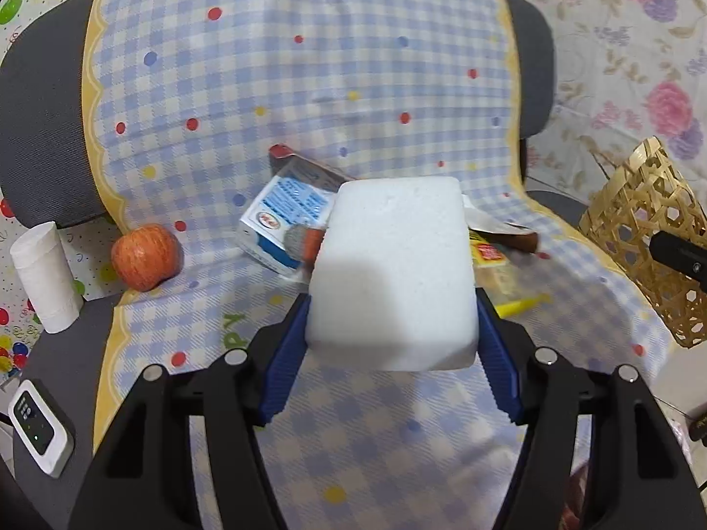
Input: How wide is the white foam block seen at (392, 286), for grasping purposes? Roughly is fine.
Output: 7 centimeters
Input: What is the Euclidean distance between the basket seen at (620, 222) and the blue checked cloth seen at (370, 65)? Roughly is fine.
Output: 30 centimeters
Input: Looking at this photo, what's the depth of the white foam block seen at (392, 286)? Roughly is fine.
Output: 11 centimeters
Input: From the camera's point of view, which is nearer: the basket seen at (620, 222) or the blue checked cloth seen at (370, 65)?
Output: the basket
